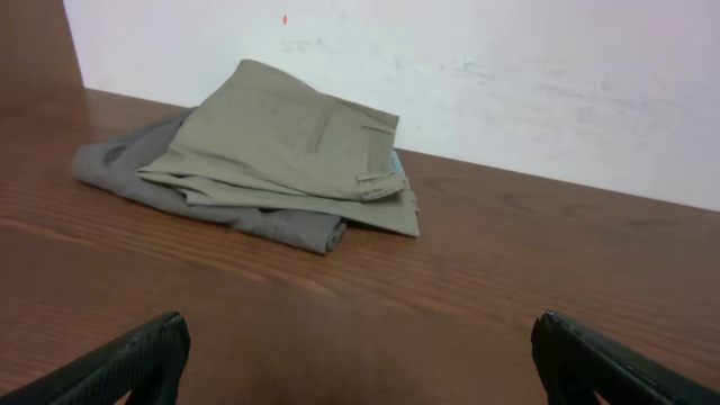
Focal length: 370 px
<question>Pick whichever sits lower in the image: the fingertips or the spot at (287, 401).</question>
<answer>The spot at (287, 401).</answer>
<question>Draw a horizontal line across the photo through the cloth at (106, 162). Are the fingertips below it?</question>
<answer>Yes.</answer>
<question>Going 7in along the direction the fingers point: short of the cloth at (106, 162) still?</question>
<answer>Yes.</answer>
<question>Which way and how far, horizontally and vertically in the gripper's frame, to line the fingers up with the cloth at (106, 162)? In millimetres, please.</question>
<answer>Left 275mm; down 59mm.</answer>
